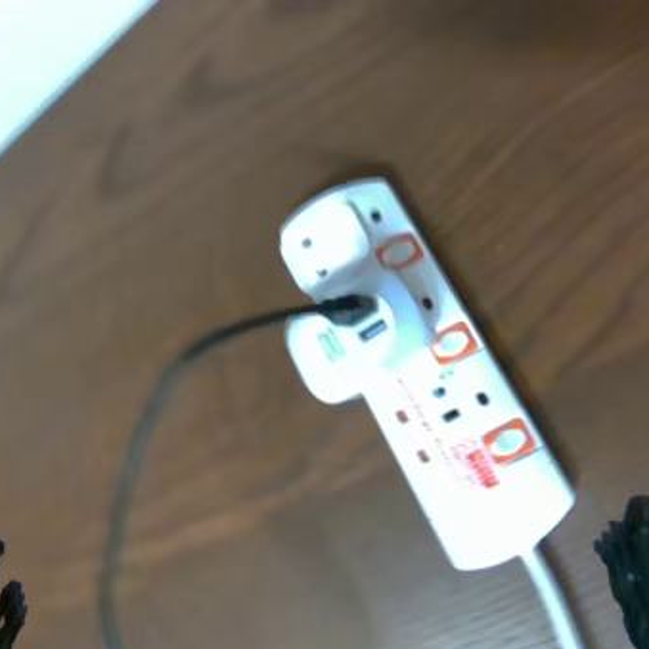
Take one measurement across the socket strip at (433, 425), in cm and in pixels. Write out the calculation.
True size ≈ 20.8 cm
Endpoints: (301, 208), (513, 556)
Apparent size = sqrt((513 - 301)^2 + (556 - 208)^2) = 407 px
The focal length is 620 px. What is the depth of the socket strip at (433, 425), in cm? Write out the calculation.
Depth = focal length * true size / apparent size = 620 * 20.8 / 407 = 31.7 cm
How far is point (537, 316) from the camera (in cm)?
31.6
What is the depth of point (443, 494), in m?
0.31
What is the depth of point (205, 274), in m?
0.41
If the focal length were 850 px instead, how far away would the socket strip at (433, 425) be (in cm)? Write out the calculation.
Depth = focal length * true size / apparent size = 850 * 20.8 / 407 = 43.4 cm
